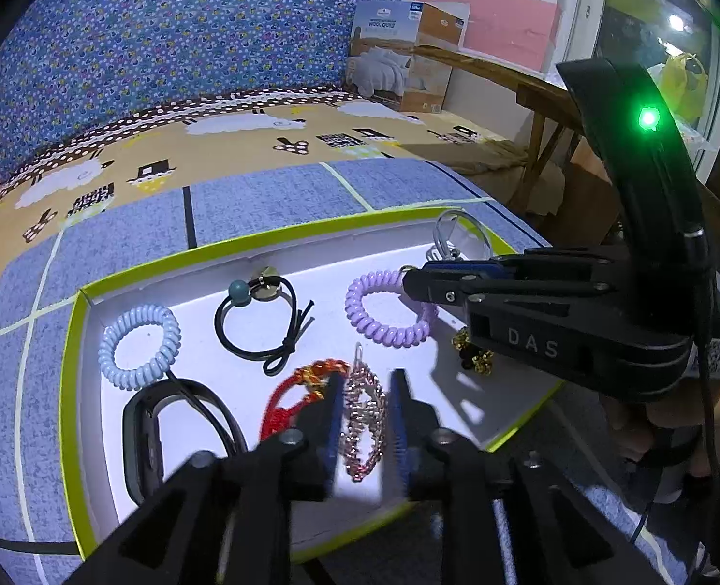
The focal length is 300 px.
Operator: Tell me the distance between the camera and the point at (512, 148). No need to be exact. Tell me briefly.
Robot: I'd say 84 centimeters.
Operator: Tell me the distance between the camera and the point at (491, 327). No need to be exact. Tell me briefly.
Robot: I'd say 10 centimeters.
Operator: Tell me the distance between the camera and the point at (582, 299). No need to be exact. Tell me briefly.
Robot: I'd say 7 centimeters.
